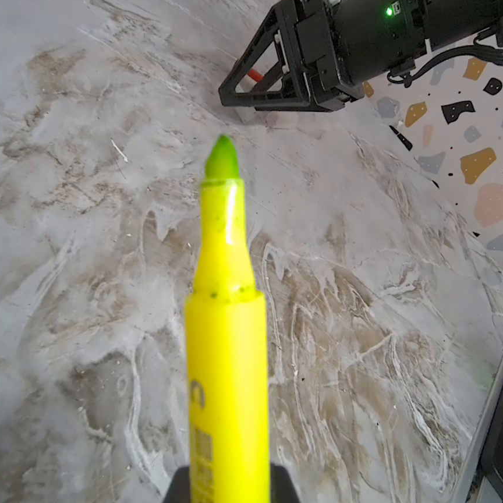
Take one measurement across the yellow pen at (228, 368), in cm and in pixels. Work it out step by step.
Real size: about 1.3 cm
Edge pixels: (187, 370), (266, 367)
Size in pixels = sqrt((266 - 187)^2 + (370 - 367)^2) = 79 px
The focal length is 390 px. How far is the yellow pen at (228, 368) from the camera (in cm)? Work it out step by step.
Depth = focal length * real size / size in pixels = 390 * 1.3 / 79 = 6.4 cm
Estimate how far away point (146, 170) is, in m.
0.27
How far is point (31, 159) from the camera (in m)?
0.22
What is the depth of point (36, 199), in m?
0.21
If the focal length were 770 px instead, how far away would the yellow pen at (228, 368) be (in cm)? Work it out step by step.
Depth = focal length * real size / size in pixels = 770 * 1.3 / 79 = 12.7 cm
